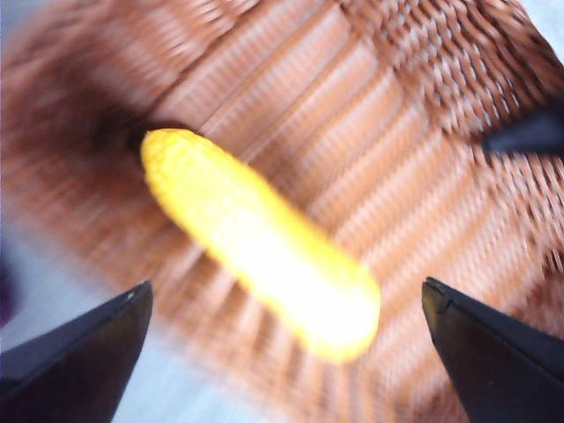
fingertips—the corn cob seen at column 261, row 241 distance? 4 inches
